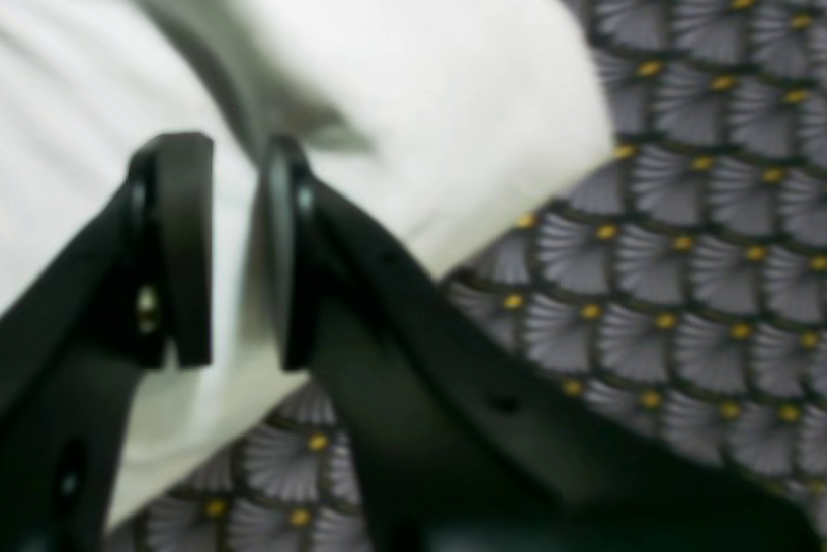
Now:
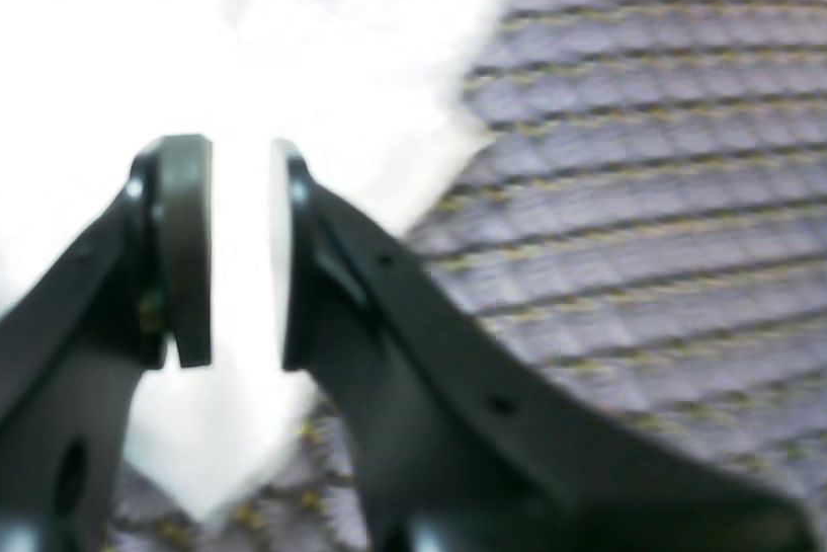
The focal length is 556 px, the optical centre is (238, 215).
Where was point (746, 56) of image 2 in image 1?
out of view
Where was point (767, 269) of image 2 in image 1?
out of view
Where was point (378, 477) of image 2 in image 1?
on the gripper
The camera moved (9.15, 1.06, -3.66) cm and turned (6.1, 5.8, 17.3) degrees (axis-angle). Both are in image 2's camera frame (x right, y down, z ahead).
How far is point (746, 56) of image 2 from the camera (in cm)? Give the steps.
Same point in image 1: out of view, so can't triangulate
Estimated depth ~ 28.0 cm
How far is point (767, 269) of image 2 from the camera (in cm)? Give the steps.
Same point in image 1: out of view, so can't triangulate
Estimated depth ~ 26.7 cm
